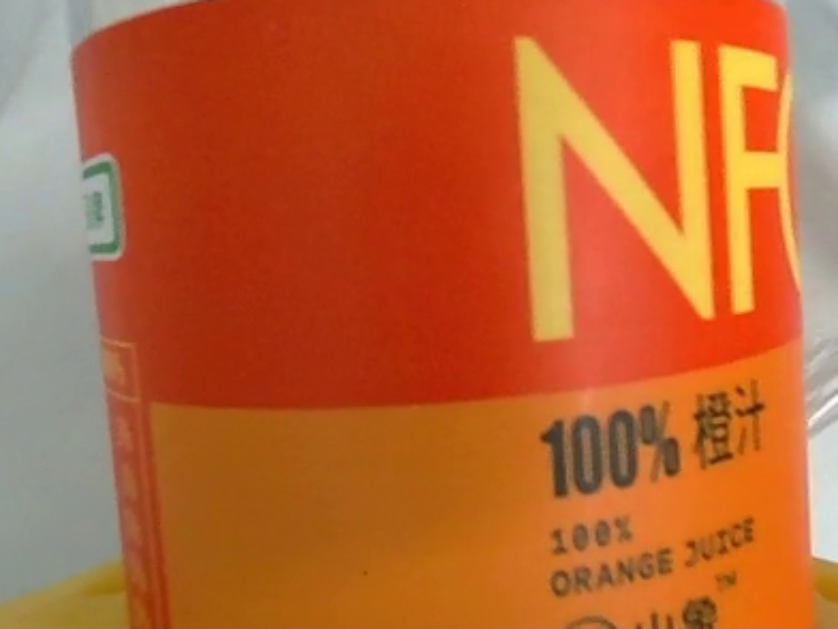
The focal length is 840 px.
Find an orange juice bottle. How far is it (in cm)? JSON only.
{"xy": [435, 302], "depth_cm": 4.8}
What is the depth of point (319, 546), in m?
0.048
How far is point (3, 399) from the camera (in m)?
0.191
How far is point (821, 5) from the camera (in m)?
0.197
